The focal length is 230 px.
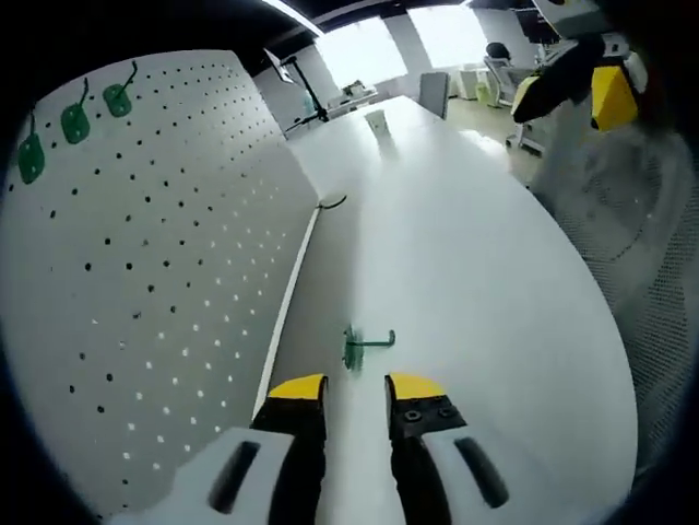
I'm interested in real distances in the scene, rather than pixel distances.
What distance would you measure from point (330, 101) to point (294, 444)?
165.70 inches

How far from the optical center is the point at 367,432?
14.7 centimetres

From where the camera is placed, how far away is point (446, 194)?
314mm

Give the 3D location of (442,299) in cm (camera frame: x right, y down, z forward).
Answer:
(8.3, 2.9, 20.5)

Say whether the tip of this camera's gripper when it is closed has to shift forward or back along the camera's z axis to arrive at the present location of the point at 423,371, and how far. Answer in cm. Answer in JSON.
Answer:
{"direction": "forward", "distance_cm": 4.3}

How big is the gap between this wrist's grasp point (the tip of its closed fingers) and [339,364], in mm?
88

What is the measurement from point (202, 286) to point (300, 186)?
27.3 cm

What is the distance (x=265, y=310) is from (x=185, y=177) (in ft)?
0.547

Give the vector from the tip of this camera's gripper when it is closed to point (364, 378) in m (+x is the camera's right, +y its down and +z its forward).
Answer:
(0.011, 0.045, 0.058)

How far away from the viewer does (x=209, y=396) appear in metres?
0.143

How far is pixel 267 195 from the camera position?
0.947 feet

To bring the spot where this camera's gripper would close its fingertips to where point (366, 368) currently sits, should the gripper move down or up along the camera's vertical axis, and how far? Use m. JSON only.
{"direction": "down", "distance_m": 0.037}

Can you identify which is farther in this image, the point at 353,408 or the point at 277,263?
the point at 277,263

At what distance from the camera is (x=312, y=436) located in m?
0.061

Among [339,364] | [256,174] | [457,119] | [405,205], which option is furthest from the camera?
[457,119]

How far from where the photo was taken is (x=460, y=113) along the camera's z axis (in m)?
2.946

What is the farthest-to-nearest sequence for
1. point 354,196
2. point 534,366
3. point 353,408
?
point 354,196 > point 353,408 > point 534,366

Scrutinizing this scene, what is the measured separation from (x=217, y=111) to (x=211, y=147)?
65 millimetres

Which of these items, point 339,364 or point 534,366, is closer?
point 534,366

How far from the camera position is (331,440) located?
0.151 m

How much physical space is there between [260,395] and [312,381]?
0.149 metres

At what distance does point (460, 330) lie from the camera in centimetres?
17.6

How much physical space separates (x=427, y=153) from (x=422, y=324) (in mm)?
396

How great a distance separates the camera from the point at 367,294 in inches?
9.71

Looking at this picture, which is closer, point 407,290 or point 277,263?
point 407,290

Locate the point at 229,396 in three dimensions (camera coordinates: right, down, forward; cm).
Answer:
(-11.2, 11.6, 16.4)

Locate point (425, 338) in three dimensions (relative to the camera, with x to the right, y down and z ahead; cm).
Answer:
(6.1, 6.1, 18.6)
